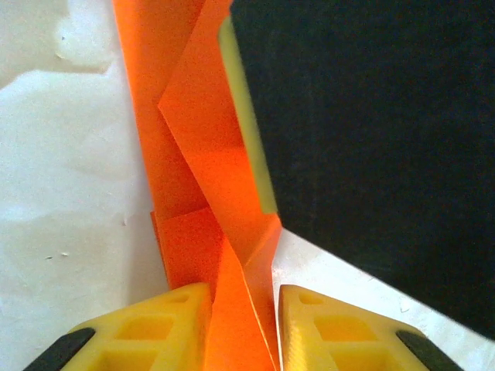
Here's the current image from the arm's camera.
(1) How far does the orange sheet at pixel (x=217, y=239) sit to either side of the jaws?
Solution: 0.8 cm left
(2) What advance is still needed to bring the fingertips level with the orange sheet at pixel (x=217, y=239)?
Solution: 0.8 cm
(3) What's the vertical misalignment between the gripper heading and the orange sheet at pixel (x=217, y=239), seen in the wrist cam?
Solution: 1.7 cm up
